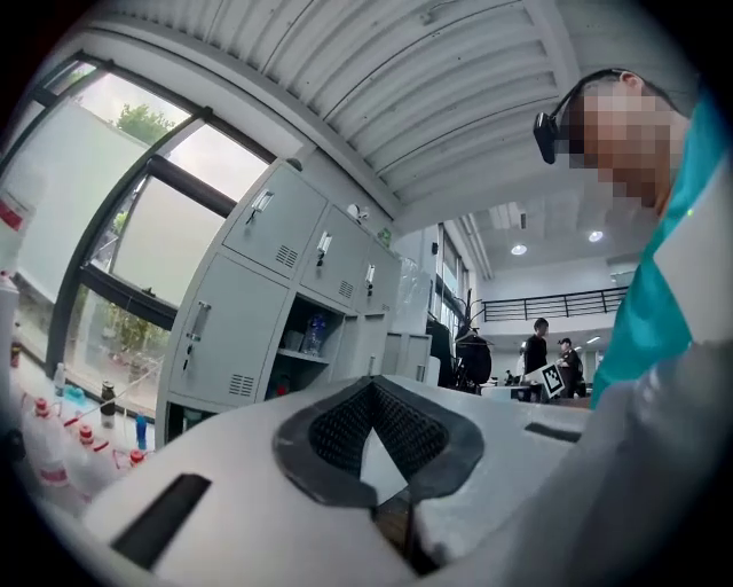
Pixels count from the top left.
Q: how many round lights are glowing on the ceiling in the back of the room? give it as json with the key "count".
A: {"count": 2}
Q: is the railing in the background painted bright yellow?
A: no, it's black
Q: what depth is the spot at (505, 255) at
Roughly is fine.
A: 16 feet
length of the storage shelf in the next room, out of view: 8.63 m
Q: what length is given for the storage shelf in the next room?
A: 8.63 m
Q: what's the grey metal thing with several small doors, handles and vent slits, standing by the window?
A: it's a set of storage lockers.
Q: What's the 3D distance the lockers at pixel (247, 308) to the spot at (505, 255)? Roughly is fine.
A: 22 feet
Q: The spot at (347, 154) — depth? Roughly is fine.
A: 4 feet
